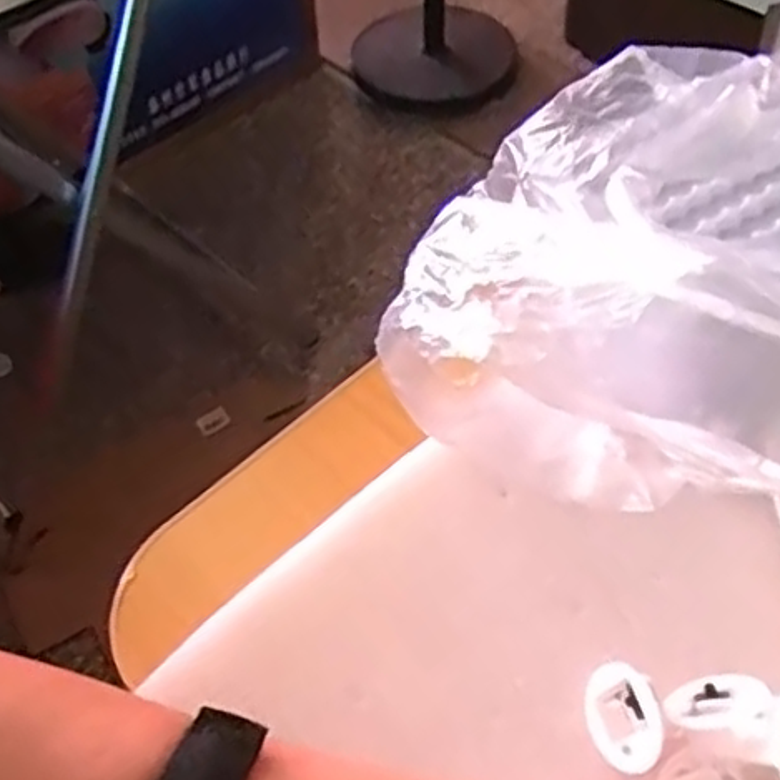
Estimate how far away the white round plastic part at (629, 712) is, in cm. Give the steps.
Endpoints: (600, 666), (650, 772)
Actual size ≈ 3.8 cm
Apparent size = sqrt((650 - 600)^2 + (772 - 666)^2) = 117 px
Focal length ≈ 950 px
Depth = focal length * actual size / apparent size = 950 * 3.8 / 117 = 30.9 cm
